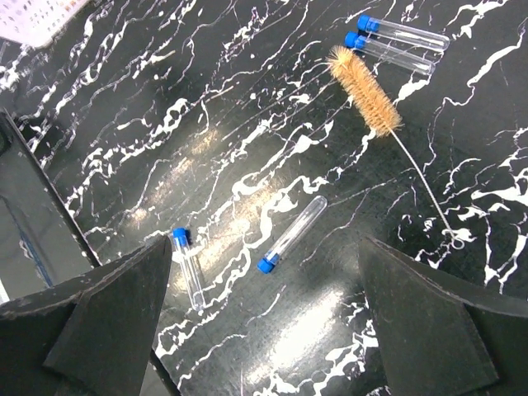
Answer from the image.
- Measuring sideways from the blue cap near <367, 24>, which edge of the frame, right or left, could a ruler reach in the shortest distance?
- right
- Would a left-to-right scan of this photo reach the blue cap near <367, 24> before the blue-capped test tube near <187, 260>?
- no
